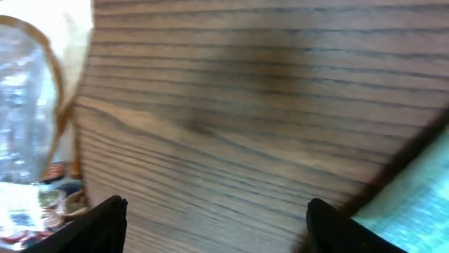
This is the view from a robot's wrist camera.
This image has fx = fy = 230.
<question>If this image were split down the middle into two tiles, which tile would lack the part of the bag located at <29, 105>, right or left?</question>
<answer>right</answer>
<question>Suppose you stand behind the camera facing the same way. Which shoulder, right or left, is the bag located at <29, 105> farther from?</question>
<answer>right</answer>
